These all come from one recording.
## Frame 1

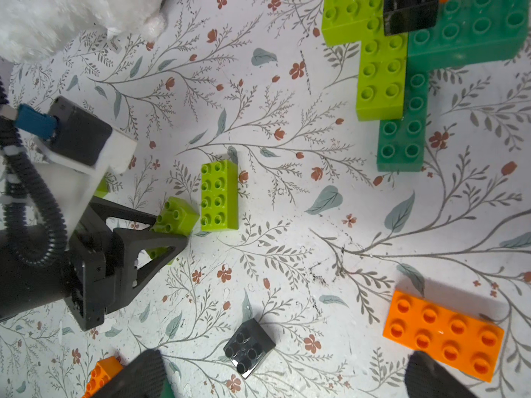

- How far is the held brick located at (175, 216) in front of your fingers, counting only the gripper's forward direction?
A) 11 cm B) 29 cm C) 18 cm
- C
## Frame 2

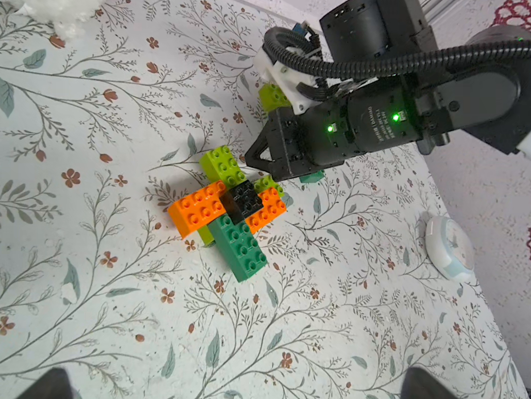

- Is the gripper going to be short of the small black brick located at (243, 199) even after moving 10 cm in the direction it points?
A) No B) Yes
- B
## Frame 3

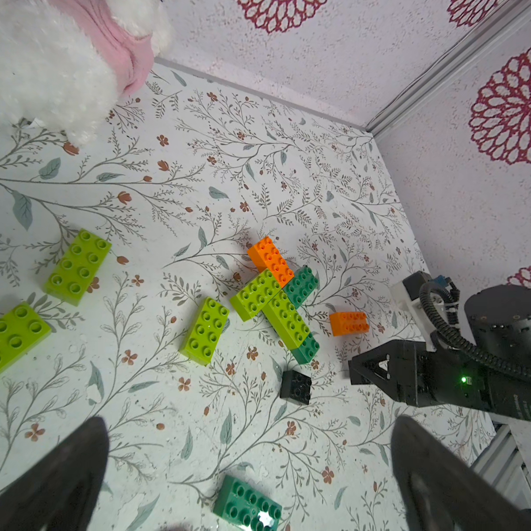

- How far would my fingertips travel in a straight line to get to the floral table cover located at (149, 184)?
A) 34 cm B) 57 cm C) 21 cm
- A
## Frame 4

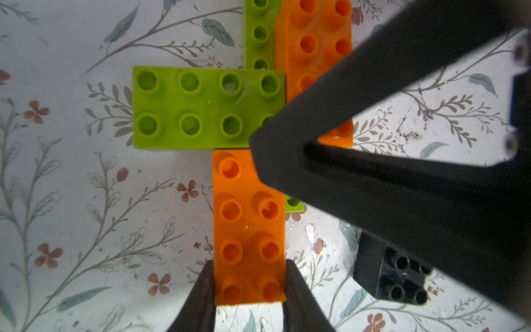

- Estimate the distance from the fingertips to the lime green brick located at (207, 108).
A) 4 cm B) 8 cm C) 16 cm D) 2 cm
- B
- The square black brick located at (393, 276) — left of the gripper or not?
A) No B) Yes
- A
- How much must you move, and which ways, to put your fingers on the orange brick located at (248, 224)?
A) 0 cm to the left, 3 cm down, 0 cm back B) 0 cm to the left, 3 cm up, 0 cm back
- B
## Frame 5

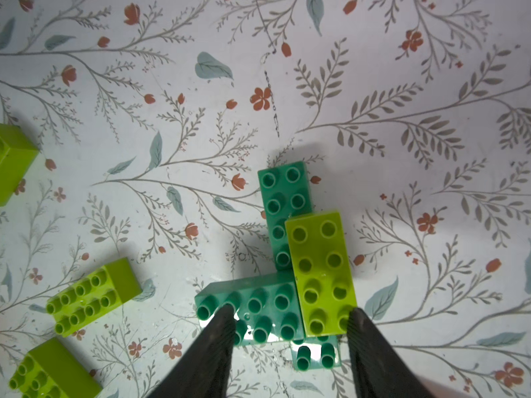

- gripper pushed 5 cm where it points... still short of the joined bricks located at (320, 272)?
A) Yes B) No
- B
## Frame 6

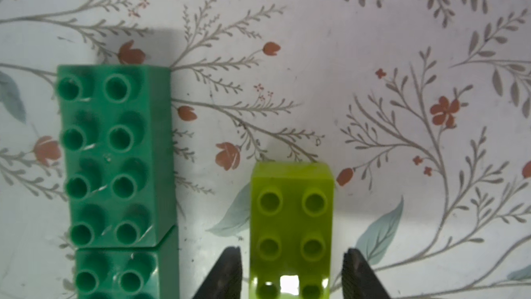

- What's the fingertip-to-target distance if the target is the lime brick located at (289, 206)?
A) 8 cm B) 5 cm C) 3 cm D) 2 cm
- D
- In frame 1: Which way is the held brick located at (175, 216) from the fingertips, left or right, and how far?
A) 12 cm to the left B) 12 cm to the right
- A
